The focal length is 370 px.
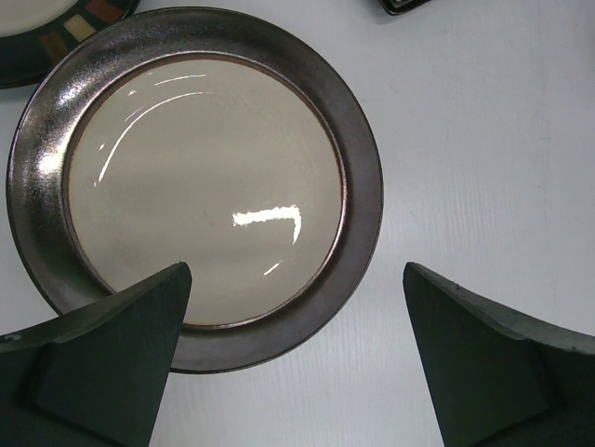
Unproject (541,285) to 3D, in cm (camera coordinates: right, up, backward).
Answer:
(21.4, -5.0, -31.9)

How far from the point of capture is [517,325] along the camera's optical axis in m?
0.08

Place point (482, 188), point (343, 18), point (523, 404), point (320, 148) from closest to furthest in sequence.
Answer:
point (523, 404), point (320, 148), point (343, 18), point (482, 188)

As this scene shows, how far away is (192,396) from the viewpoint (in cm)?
26.5

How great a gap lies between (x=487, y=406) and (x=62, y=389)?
91 mm

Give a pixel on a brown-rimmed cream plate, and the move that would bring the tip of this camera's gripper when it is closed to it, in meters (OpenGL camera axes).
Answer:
(201, 177), offset (-0.064, 0.051, -0.093)

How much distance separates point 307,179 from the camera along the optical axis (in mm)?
260

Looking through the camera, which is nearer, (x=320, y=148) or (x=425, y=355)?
(x=425, y=355)

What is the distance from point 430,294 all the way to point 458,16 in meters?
0.28

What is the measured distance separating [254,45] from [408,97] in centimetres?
13.1

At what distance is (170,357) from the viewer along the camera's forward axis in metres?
0.13

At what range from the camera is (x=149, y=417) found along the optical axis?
11.1cm

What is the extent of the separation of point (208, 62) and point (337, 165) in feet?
0.35

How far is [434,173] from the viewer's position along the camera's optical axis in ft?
0.97

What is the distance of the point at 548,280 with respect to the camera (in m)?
0.32

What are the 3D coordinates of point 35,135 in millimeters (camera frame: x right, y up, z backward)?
(-148, 52, -202)

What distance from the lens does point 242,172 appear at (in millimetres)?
250

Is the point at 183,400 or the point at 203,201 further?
the point at 183,400
